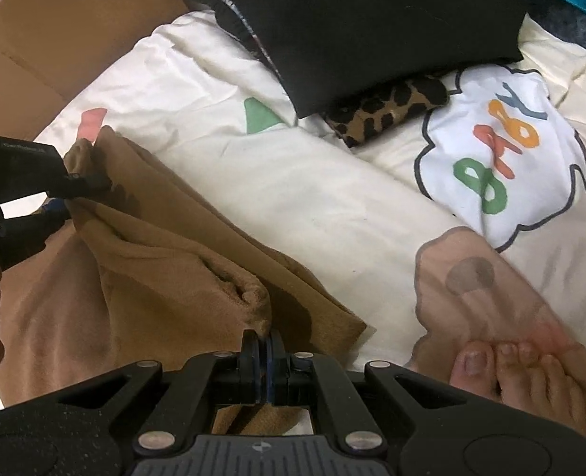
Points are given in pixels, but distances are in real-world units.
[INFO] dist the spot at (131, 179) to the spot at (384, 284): 8.3 in
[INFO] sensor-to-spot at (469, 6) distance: 8.2 in
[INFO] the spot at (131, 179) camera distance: 10.4 in
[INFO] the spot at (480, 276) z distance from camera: 7.5 in
